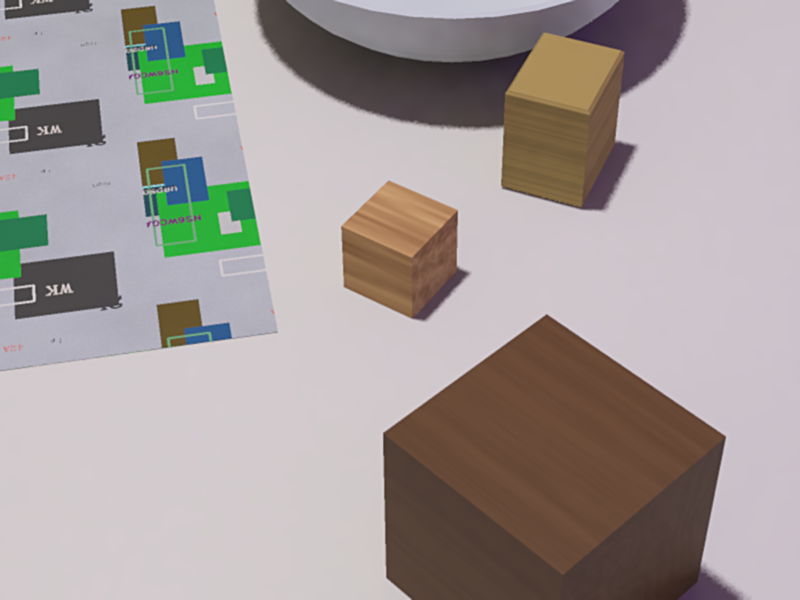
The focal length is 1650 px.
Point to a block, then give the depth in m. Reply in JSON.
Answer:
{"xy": [561, 119], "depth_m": 0.515}

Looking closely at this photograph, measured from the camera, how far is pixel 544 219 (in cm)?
53.4

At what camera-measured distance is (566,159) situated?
52.5 centimetres

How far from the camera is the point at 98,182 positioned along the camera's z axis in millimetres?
548

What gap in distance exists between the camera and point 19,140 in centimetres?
56.4

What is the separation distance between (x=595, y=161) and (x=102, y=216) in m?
0.161

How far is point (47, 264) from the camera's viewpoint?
52.0cm

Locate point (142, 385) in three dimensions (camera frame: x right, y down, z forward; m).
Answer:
(-0.075, 0.025, 0.483)

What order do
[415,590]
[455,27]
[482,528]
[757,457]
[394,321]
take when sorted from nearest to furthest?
1. [482,528]
2. [415,590]
3. [757,457]
4. [394,321]
5. [455,27]

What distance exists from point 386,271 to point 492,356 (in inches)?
3.59

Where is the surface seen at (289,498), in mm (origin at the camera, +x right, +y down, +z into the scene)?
(-30, 54, 452)

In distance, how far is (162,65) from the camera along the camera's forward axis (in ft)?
1.950

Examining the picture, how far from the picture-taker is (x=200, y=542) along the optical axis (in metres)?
0.442

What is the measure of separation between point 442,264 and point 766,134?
5.30 inches

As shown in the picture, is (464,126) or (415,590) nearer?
(415,590)

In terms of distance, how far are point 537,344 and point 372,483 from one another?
2.81 inches

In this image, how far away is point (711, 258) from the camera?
520 millimetres

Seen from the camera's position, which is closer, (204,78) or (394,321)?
(394,321)
